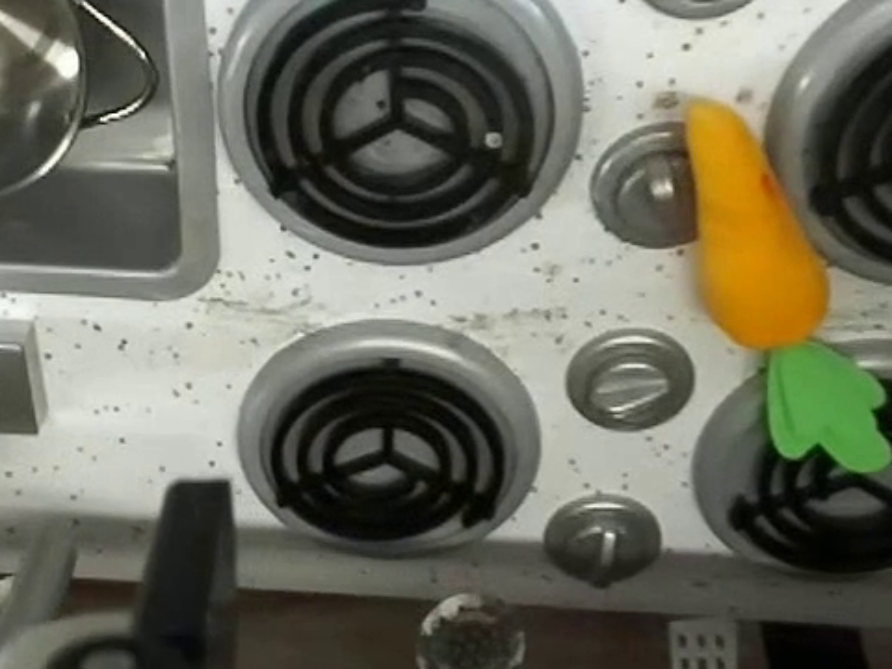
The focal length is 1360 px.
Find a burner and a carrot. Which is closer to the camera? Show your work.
Burner: at (385, 407), depth ~ 57.9 cm
Carrot: at (757, 262), depth ~ 49.1 cm
Compare the depths: 49.1 < 57.9
Closer: carrot
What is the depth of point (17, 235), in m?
0.564
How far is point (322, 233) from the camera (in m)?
0.533
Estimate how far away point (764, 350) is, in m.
0.524
